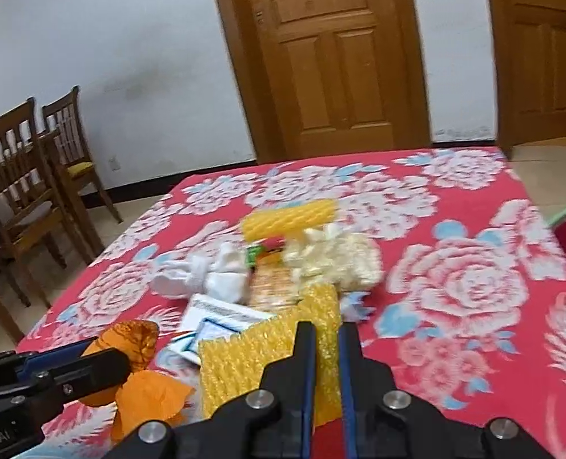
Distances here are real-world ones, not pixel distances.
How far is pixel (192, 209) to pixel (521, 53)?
About 1.984 meters.
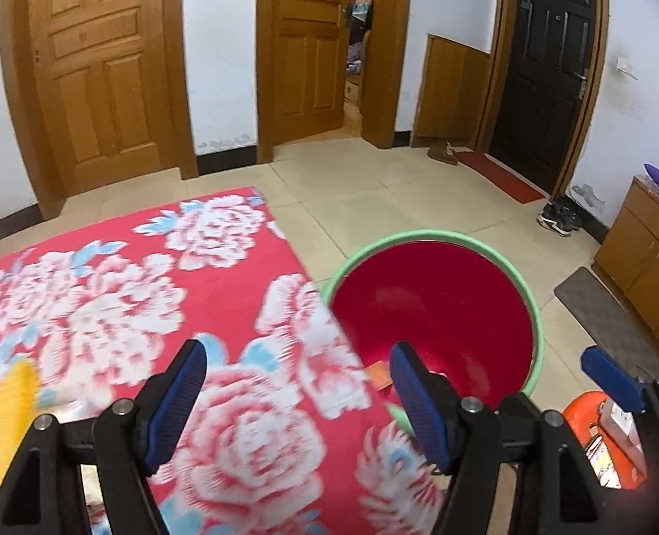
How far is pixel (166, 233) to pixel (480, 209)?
About 1.650 meters.
